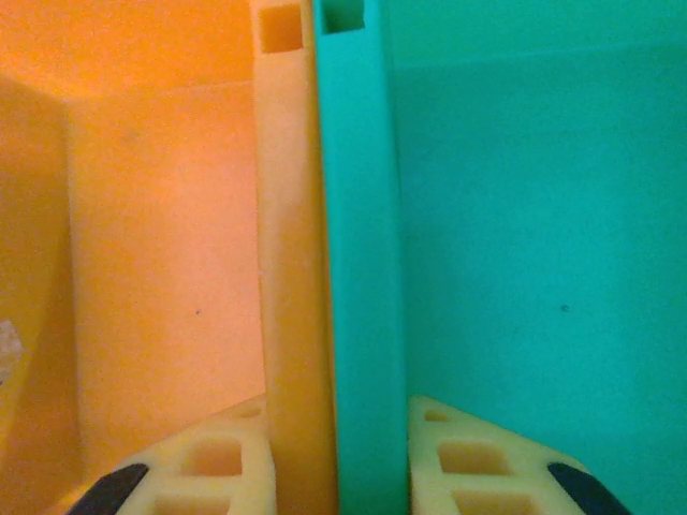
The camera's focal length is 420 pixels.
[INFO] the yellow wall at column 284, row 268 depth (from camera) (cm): 7
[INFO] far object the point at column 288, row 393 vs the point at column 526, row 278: point at column 526, row 278
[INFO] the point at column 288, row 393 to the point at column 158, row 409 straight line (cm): 10
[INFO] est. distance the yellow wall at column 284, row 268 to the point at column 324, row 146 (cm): 2
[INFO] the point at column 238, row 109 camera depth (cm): 14
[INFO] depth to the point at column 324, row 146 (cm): 6
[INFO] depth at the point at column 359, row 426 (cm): 6
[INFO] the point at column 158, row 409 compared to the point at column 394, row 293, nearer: point at column 394, row 293
